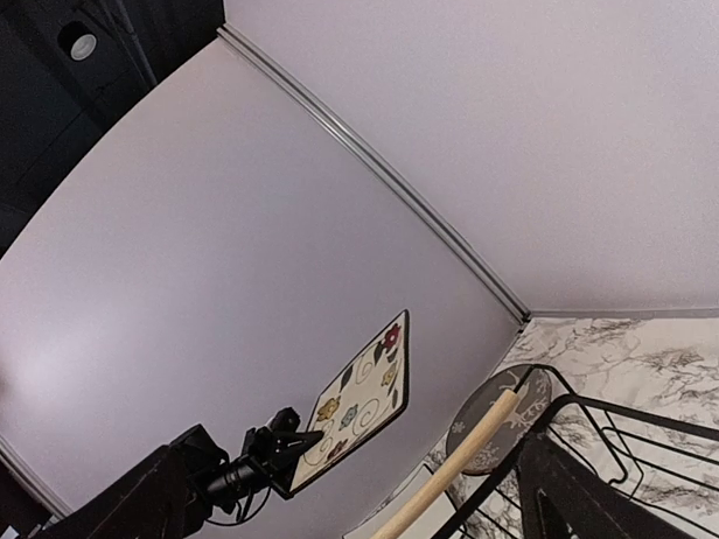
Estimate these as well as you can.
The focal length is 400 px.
Which one is closer up, the point at (x=381, y=490) or the point at (x=389, y=95)?

The point at (x=389, y=95) sits closer.

The point at (x=555, y=435) and the point at (x=374, y=156): which one is nearer to the camera?

That would be the point at (x=555, y=435).

How far apart, point to point, are the point at (x=172, y=496) and the point at (x=389, y=95)? (in inches)

Close to 25.7 inches.

Quick one: depth of the point at (x=172, y=496)? (in inches)

Somewhere near 3.3 inches.

Which is nearest the camera out of the point at (x=102, y=267) and the point at (x=587, y=457)?

That would be the point at (x=587, y=457).

